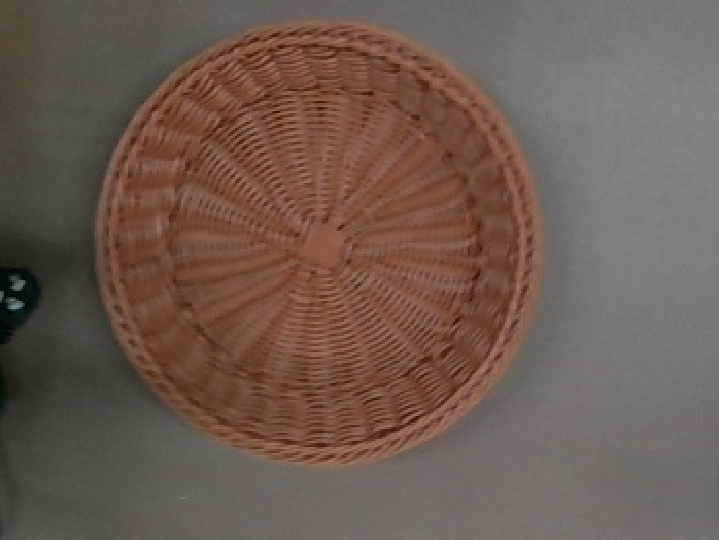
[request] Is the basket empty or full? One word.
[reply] Empty
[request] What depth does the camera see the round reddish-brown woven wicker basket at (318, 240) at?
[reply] That's 22.0in.
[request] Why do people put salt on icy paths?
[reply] Salt lowers the freezing point of water, which helps the ice melt.
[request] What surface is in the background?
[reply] A plain grey surface.
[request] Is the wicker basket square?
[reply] No, the wicker basket is round.
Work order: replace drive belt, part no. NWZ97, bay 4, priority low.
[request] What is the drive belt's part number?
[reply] The drive belt's part number is NWZ97.
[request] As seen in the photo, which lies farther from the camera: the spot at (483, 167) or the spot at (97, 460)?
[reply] That would be the spot at (97, 460).
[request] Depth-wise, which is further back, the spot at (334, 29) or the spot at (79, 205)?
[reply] I think the spot at (79, 205).
